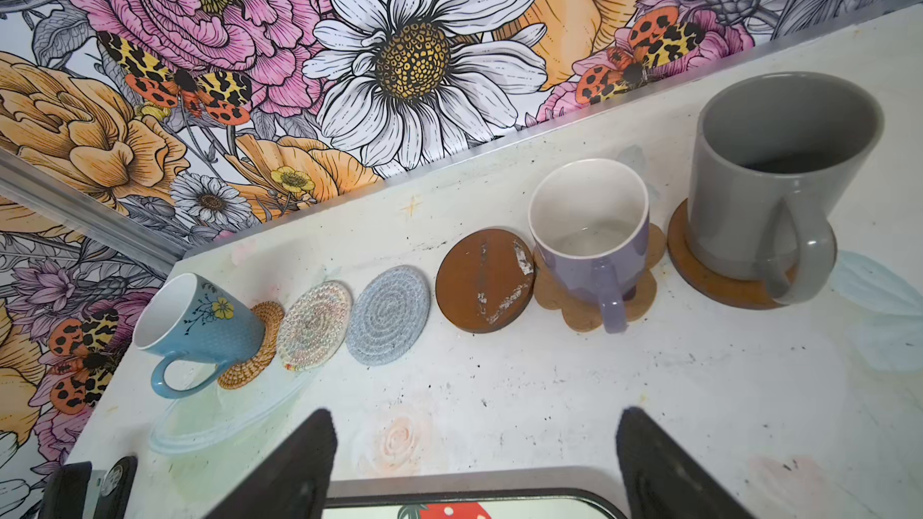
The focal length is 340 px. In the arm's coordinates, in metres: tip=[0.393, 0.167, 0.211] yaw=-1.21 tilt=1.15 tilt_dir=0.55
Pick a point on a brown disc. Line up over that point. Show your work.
Brown disc: pixel (483, 279)
Spot straight below the gripper: (582, 474)
Gap right in the image: about -0.068 m
Gap up in the image: about 0.158 m
Image right, in the arm's axes = (cos(yaw), sin(yaw)) = (cos(-1.21), sin(-1.21)) = (0.353, -0.936)
Image up, in the arm's axes = (-sin(yaw), cos(yaw)) = (0.936, 0.353)
Move = gap right * image right + gap up * image up = -0.068 * (0.353, -0.936) + 0.158 * (0.936, 0.353) = (0.124, 0.119) m
New position = tip + move = (0.393, 0.167) + (0.124, 0.119) = (0.517, 0.286) m
Length of the move = sqrt(0.124^2 + 0.119^2) = 0.172 m
Lined up already (within 0.02 m)? 0.172 >= 0.02, so no
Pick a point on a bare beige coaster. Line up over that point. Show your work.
Bare beige coaster: pixel (314, 324)
Spot straight below the gripper: (582, 474)
Gap right in the image: about -0.292 m
Gap up in the image: about 0.152 m
Image right, in the arm's axes = (cos(yaw), sin(yaw)) = (cos(-1.21), sin(-1.21)) = (0.353, -0.936)
Image up, in the arm's axes = (-sin(yaw), cos(yaw)) = (0.936, 0.353)
Move = gap right * image right + gap up * image up = -0.292 * (0.353, -0.936) + 0.152 * (0.936, 0.353) = (0.039, 0.327) m
New position = tip + move = (0.393, 0.167) + (0.039, 0.327) = (0.432, 0.494) m
Length of the move = sqrt(0.039^2 + 0.327^2) = 0.329 m
Lined up already (within 0.02 m)? 0.329 >= 0.02, so no
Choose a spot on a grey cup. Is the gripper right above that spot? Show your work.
Grey cup: pixel (779, 195)
Spot straight below the gripper: (582, 474)
Gap right in the image: about 0.142 m
Gap up in the image: about 0.108 m
Image right, in the arm's axes = (cos(yaw), sin(yaw)) = (cos(-1.21), sin(-1.21)) = (0.353, -0.936)
Image up, in the arm's axes = (-sin(yaw), cos(yaw)) = (0.936, 0.353)
Move = gap right * image right + gap up * image up = 0.142 * (0.353, -0.936) + 0.108 * (0.936, 0.353) = (0.151, -0.095) m
New position = tip + move = (0.393, 0.167) + (0.151, -0.095) = (0.544, 0.072) m
Length of the move = sqrt(0.151^2 + (-0.095)^2) = 0.178 m
Lined up (within 0.02 m)? 0.178 >= 0.02, so no
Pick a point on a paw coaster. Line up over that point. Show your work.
Paw coaster: pixel (557, 300)
Spot straight below the gripper: (582, 474)
Gap right in the image: about 0.002 m
Gap up in the image: about 0.127 m
Image right, in the arm's axes = (cos(yaw), sin(yaw)) = (cos(-1.21), sin(-1.21)) = (0.353, -0.936)
Image up, in the arm's axes = (-sin(yaw), cos(yaw)) = (0.936, 0.353)
Move = gap right * image right + gap up * image up = 0.002 * (0.353, -0.936) + 0.127 * (0.936, 0.353) = (0.120, 0.043) m
New position = tip + move = (0.393, 0.167) + (0.120, 0.043) = (0.513, 0.210) m
Length of the move = sqrt(0.120^2 + 0.043^2) = 0.127 m
Lined up already (within 0.02 m)? 0.127 >= 0.02, so no
